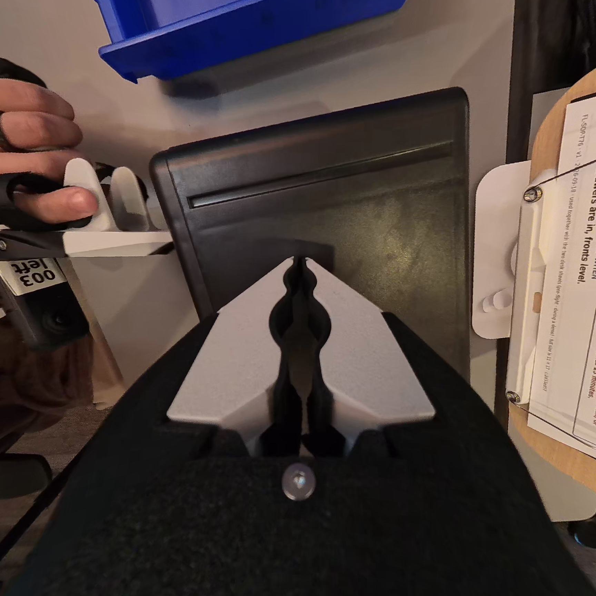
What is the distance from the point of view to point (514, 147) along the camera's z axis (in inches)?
12.06

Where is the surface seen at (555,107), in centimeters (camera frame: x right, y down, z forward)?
(18.4, -13.6, 19.1)

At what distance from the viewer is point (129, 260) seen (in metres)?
0.389

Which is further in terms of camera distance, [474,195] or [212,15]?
[474,195]

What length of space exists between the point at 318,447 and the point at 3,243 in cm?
23.5

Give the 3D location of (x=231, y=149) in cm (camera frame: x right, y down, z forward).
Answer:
(-3.3, -7.4, 13.6)

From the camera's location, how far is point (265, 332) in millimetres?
88

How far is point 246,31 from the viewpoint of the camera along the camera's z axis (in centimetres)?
24.0

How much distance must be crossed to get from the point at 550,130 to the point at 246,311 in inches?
10.27

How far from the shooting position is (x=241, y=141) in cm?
13.5

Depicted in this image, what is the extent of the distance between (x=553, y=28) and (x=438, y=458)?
43.4 centimetres

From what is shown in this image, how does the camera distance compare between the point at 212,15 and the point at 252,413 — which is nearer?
the point at 252,413

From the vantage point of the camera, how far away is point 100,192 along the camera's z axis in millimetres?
172

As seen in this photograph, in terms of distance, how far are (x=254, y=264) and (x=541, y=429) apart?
32.0 centimetres

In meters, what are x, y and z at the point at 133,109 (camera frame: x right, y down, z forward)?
(-0.192, -0.221, 0.322)

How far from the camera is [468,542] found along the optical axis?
0.043 meters

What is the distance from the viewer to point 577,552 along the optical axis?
145.9 cm

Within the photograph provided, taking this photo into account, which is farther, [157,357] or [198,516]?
[157,357]

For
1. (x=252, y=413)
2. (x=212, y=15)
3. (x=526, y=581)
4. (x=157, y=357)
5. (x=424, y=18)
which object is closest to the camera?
(x=526, y=581)

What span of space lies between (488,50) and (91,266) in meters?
0.547

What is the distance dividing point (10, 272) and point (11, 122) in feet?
0.370

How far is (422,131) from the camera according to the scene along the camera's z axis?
0.423 ft

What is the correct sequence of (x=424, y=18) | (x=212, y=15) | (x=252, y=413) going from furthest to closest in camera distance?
(x=424, y=18) → (x=212, y=15) → (x=252, y=413)
